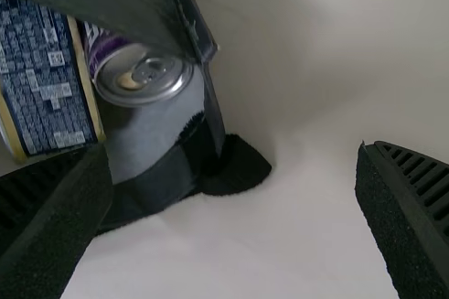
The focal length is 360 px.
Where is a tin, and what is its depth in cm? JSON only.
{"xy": [133, 76], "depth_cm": 20.1}
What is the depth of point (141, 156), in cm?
23.1
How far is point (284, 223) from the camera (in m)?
0.183
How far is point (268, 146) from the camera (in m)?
0.197
